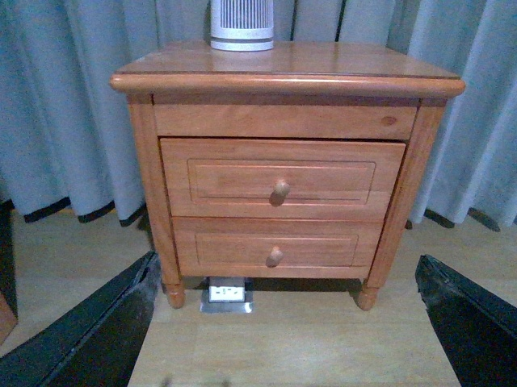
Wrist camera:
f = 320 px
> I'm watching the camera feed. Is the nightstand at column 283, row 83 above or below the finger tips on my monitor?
above
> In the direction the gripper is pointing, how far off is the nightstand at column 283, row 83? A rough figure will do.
approx. 13 in
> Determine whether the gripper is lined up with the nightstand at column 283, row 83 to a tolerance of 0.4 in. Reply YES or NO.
NO
